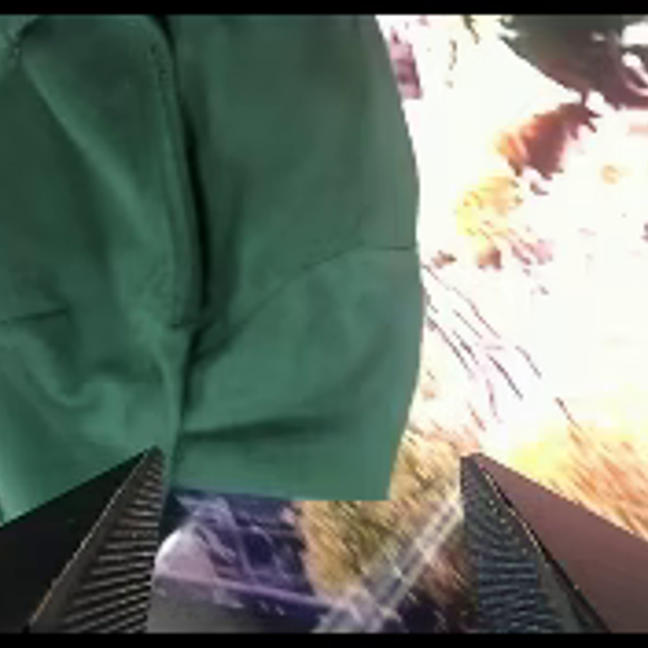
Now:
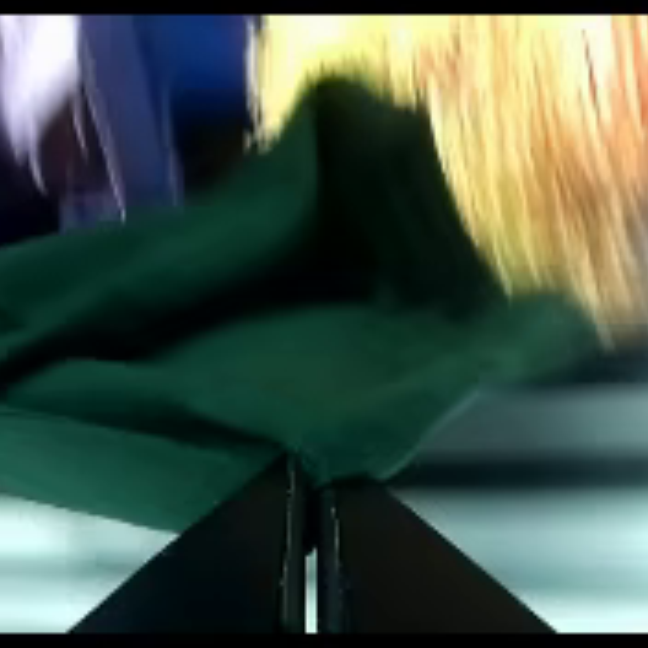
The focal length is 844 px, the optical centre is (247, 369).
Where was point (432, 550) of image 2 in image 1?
on the gripper
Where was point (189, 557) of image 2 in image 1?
on the gripper
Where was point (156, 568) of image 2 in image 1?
on the gripper
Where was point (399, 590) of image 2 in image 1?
on the gripper
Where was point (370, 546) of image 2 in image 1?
on the gripper
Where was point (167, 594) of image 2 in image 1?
on the gripper
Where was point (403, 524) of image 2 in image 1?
on the gripper
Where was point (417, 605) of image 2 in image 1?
on the gripper
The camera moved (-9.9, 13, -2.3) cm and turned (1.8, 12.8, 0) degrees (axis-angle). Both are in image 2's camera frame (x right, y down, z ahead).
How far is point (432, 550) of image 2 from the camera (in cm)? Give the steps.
Same point in image 1: it moves with the camera, so can't triangulate
Depth ≈ 12.5 cm
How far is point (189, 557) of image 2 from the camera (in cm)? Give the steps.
Same point in image 1: it moves with the camera, so can't triangulate
Depth ≈ 12.1 cm
